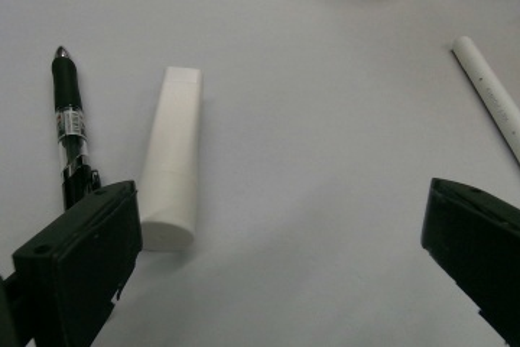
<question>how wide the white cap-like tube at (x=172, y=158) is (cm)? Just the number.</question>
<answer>2.0</answer>
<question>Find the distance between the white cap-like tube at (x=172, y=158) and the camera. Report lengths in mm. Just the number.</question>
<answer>125</answer>
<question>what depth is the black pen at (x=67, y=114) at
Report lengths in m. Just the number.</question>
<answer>0.144</answer>
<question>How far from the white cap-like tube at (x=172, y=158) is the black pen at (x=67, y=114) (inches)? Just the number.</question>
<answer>2.4</answer>
